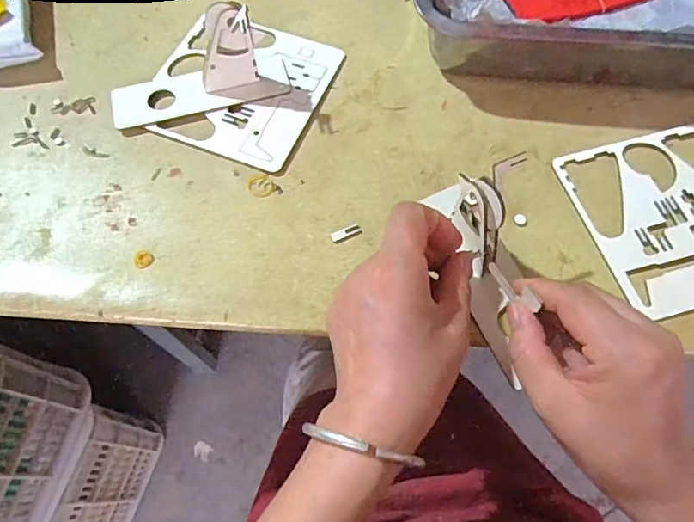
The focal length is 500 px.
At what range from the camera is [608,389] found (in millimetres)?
251

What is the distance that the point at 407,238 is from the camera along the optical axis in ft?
0.89

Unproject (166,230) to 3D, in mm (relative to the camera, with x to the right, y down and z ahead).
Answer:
(-135, -22, 373)

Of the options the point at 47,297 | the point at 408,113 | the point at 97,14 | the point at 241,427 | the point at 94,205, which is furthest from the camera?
the point at 241,427

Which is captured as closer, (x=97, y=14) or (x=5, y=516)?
(x=97, y=14)

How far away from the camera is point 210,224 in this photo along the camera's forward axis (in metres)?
0.38

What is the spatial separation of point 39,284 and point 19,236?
1.87 inches

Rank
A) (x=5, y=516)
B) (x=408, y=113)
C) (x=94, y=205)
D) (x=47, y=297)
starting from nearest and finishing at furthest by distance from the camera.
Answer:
(x=47, y=297) < (x=94, y=205) < (x=408, y=113) < (x=5, y=516)

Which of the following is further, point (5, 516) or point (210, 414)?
point (210, 414)

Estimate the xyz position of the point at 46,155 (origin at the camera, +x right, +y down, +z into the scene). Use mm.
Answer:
(-243, -86, 406)

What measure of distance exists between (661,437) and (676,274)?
0.15m

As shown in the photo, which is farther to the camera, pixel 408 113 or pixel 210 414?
pixel 210 414

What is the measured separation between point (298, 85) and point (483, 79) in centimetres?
16.1

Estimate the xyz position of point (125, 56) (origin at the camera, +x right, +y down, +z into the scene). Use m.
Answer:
(-0.199, -0.184, 0.450)

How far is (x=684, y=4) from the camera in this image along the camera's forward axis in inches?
18.70

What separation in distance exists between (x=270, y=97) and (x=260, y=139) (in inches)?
1.76

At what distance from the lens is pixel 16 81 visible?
1.455 feet

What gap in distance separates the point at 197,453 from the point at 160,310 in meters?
0.77

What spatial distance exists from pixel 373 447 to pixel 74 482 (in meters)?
0.68

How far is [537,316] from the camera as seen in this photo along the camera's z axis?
29.7 centimetres

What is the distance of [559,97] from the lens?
1.415 ft

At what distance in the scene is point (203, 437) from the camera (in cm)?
101.8

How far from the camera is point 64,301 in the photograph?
1.137 ft
